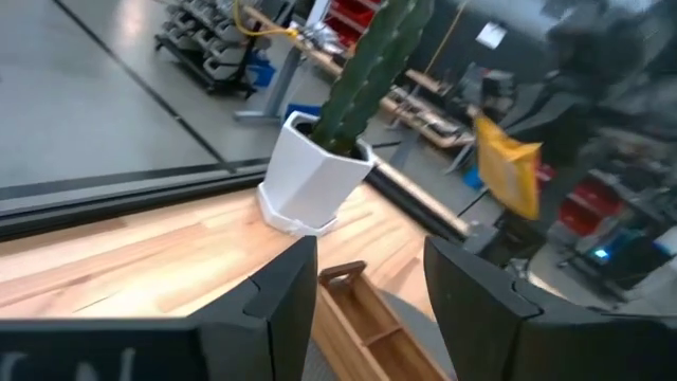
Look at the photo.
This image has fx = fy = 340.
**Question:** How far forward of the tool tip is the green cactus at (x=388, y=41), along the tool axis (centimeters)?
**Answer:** About 32.4cm

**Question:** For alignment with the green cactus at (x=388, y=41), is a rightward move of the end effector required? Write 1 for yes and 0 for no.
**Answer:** 1

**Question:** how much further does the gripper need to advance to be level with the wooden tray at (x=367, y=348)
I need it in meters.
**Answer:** About 0.174m

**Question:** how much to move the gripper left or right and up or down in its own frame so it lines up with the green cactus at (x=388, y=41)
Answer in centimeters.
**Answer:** Right 4.2cm; up 8.5cm

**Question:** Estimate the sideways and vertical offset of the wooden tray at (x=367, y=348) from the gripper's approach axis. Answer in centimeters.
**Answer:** Right 1.6cm; down 20.9cm

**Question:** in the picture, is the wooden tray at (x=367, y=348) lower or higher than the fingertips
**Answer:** Lower

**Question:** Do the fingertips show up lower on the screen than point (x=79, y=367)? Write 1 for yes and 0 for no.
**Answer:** 0

